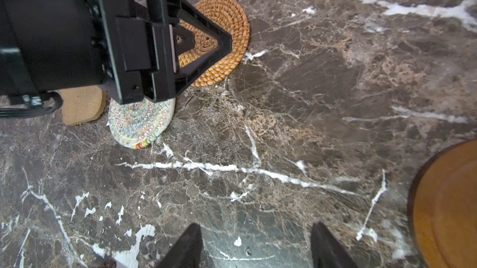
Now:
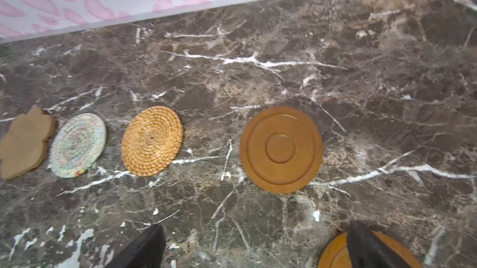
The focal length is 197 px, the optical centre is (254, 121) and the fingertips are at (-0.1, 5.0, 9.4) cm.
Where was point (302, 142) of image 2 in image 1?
out of view
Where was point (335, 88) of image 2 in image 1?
out of view
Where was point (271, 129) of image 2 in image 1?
out of view
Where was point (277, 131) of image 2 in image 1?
out of view
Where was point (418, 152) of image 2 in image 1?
out of view
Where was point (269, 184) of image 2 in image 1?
out of view
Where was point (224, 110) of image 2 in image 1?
[377, 109]
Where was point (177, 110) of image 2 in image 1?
[283, 88]
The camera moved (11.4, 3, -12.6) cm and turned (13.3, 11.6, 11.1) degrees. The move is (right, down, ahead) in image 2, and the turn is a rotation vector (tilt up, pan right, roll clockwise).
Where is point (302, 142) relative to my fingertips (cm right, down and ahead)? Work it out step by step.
Match in image 1: out of view, so can't triangulate
Estimated depth ≈ 25.7 cm
Right of the camera ≈ 6.2 cm
Down from the camera ≈ 2.6 cm
Offset = (right, down, depth) − fingertips = (6.2, 2.6, 25.7) − (-0.1, 5.0, 9.4) = (6.3, -2.4, 16.3) cm
Between the fingers? no
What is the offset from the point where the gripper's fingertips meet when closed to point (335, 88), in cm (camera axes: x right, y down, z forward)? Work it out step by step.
Match in image 1: out of view, so can't triangulate
Estimated depth ≈ 28.1 cm
Right of the camera ≈ 11.5 cm
Down from the camera ≈ -4.3 cm
Offset = (right, down, depth) − fingertips = (11.5, -4.3, 28.1) − (-0.1, 5.0, 9.4) = (11.6, -9.3, 18.7) cm
Between the fingers? no
